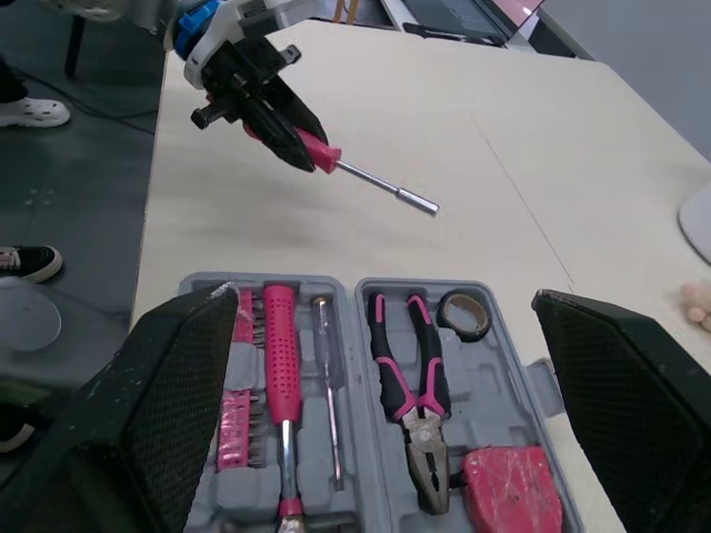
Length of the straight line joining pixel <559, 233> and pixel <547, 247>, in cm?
3.2 centimeters.
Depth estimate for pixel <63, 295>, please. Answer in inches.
15.1 inches.
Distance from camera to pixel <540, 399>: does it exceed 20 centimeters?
Yes.
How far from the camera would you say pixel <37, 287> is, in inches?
14.2 inches.
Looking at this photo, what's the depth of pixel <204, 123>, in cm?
30.3 centimeters.
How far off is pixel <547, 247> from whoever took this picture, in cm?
45.2 centimeters.
